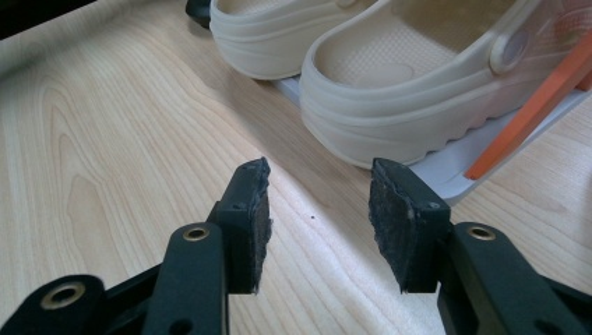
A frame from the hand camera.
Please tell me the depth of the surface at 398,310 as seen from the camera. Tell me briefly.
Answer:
Somewhere near 15 centimeters.
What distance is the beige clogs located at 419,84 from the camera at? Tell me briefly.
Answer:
Roughly 14 centimeters.
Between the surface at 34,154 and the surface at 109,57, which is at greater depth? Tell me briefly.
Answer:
It would be the surface at 109,57.
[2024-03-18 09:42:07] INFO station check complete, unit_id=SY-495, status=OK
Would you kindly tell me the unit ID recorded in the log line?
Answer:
SY-495
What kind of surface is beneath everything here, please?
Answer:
A light wood-grain surface
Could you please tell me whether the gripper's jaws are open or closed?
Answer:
They are open.
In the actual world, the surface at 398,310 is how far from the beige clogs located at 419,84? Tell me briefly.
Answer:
That's roughly 11 centimeters.
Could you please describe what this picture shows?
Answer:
A black two-fingered gripper is held open over a light wood-grain surface, facing a pair of cream clogs resting on a pale rack with an orange bar beside them.
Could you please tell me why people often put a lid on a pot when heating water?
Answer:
A lid traps heat and steam, so the water comes to a boil faster.
